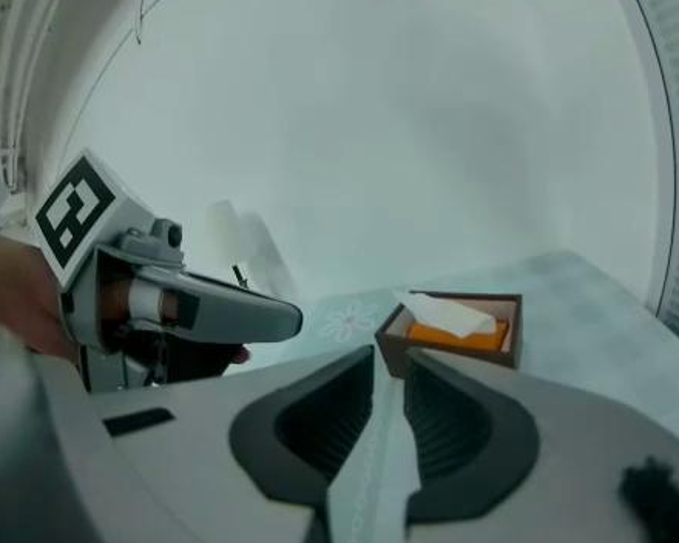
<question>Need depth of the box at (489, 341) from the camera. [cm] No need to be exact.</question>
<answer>The camera sees the box at (489, 341) at a depth of 26 cm.</answer>
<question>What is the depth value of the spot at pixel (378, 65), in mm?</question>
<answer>From the lens, the spot at pixel (378, 65) is about 421 mm away.</answer>
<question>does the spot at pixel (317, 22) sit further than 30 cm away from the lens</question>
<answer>yes</answer>
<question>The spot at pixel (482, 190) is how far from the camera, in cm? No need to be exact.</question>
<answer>In this image, the depth of the spot at pixel (482, 190) is roughly 47 cm.</answer>
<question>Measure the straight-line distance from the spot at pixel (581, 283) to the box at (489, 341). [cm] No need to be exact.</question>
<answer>The distance separating the spot at pixel (581, 283) and the box at (489, 341) is roughly 33 cm.</answer>
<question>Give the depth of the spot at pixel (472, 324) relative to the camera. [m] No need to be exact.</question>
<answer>The z-distance from the camera to the spot at pixel (472, 324) is 0.28 m.</answer>
